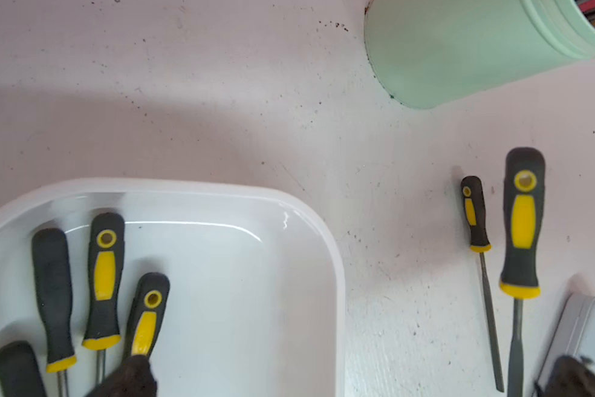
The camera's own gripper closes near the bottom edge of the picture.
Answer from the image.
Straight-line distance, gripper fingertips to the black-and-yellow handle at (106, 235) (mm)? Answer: Roughly 167 mm.
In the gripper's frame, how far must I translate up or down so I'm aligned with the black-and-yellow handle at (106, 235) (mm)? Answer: Shift 42 mm down.
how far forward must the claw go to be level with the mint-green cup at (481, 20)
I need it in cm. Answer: About 17.9 cm along the axis.
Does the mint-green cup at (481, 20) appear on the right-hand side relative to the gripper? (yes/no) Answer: yes
